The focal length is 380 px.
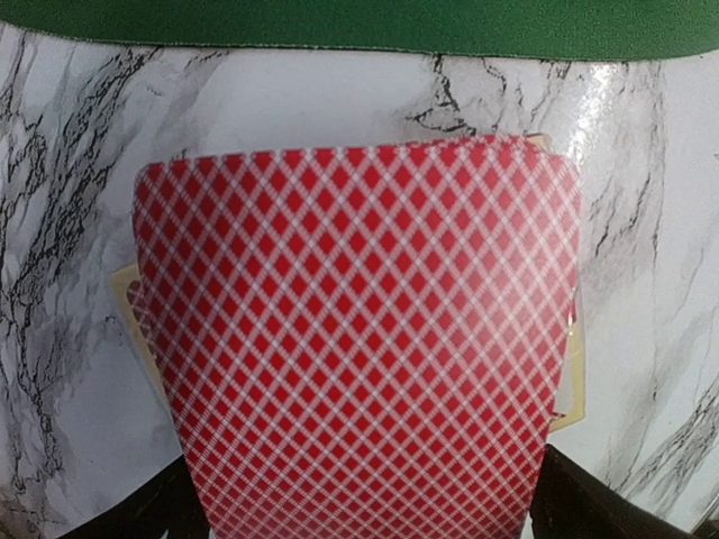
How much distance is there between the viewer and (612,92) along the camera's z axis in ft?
0.253

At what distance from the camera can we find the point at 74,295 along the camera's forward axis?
0.279ft

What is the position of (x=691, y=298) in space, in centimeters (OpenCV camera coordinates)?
(10.5, 0.7, 9.1)

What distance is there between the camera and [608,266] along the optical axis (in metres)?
0.088

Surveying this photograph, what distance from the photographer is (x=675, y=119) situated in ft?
0.258

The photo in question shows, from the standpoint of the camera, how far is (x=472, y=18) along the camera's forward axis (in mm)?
71

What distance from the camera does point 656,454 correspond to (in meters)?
0.105

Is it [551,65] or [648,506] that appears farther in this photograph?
[648,506]

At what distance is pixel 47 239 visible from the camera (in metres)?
0.081

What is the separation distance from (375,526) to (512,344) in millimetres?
43

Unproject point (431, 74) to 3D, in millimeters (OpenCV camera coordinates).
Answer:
(15, -46, 76)

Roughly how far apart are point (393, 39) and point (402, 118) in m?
0.019

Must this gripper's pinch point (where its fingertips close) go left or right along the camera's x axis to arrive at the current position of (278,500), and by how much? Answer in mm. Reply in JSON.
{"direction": "left", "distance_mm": 17}

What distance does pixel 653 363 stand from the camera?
0.095 m

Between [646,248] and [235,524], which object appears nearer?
[235,524]

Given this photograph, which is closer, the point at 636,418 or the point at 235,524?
the point at 235,524

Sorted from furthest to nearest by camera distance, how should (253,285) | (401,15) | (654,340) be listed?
(654,340)
(401,15)
(253,285)

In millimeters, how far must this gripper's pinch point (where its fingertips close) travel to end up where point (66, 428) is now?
104

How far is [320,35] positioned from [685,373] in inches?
6.00

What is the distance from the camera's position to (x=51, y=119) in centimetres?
7.4

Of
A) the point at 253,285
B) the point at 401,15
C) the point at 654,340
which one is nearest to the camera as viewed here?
the point at 253,285

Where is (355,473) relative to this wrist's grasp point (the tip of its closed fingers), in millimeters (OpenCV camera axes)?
(-3, -20, -35)

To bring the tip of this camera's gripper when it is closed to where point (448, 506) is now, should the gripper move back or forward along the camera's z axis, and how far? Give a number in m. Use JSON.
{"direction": "back", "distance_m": 0.032}

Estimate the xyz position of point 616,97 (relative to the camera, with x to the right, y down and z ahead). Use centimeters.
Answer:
(6.6, -4.8, 7.7)

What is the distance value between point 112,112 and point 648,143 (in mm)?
142

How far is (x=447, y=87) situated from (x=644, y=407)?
0.384 ft
